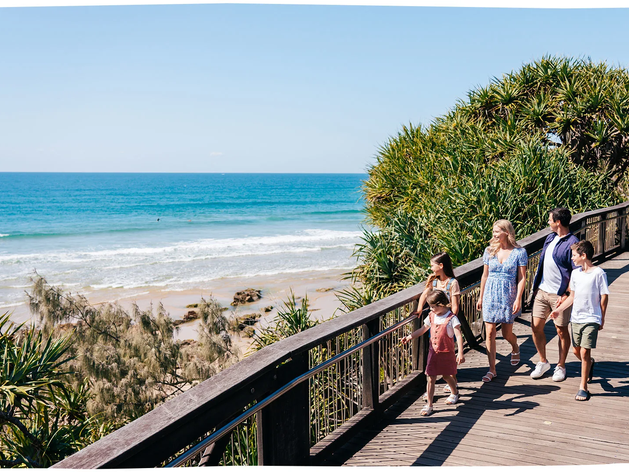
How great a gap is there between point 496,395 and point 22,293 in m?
27.8

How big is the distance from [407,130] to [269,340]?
1289 centimetres

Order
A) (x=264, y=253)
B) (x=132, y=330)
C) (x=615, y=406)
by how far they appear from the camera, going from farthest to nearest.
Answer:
(x=264, y=253)
(x=132, y=330)
(x=615, y=406)

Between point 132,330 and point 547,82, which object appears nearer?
point 132,330

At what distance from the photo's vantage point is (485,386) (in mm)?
5285

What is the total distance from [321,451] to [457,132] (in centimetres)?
1565

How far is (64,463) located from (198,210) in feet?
242

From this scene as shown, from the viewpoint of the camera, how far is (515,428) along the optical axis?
440 cm

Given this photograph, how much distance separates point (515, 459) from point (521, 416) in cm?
74

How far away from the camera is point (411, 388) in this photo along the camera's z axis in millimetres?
5172

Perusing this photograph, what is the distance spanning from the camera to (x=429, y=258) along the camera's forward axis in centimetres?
1198

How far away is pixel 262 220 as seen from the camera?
6573 cm

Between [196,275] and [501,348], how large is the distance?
26.9 m

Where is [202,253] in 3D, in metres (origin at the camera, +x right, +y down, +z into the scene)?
(-7.59, 1.20, 40.55)

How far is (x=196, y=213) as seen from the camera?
71182 mm

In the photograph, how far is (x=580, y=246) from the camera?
4.86m

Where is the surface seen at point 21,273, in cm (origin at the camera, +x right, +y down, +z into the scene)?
(-1655, 212, 3456)

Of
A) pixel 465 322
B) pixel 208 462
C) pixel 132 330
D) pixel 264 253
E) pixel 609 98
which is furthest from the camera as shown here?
pixel 264 253

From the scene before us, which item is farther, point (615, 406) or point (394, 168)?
point (394, 168)

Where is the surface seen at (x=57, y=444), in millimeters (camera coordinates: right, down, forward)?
(-2726, 2214, 6450)

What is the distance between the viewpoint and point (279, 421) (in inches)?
135

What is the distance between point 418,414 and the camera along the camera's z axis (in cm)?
475

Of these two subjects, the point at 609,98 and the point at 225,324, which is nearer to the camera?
the point at 225,324
